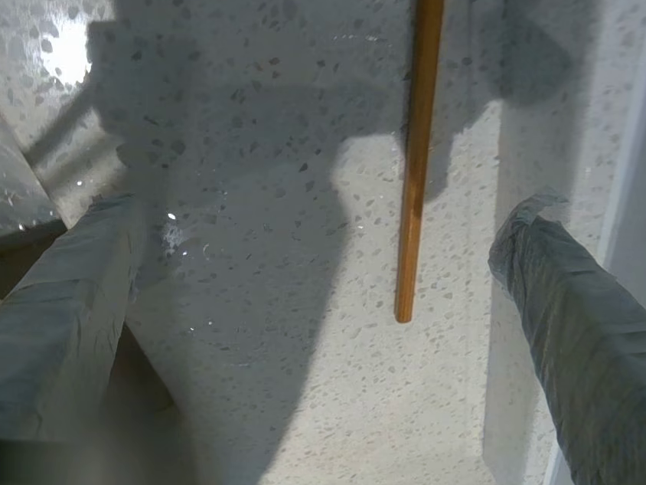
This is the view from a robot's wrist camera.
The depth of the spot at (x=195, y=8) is 13.5 cm.
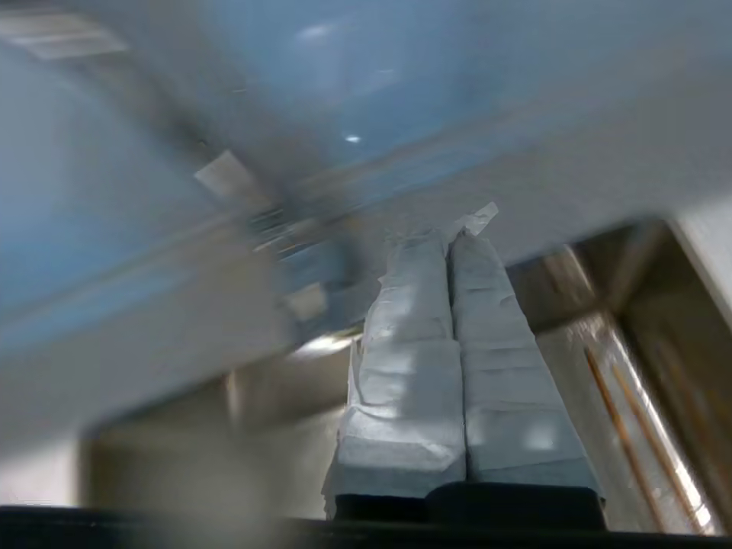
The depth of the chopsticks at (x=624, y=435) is 48.8 cm.
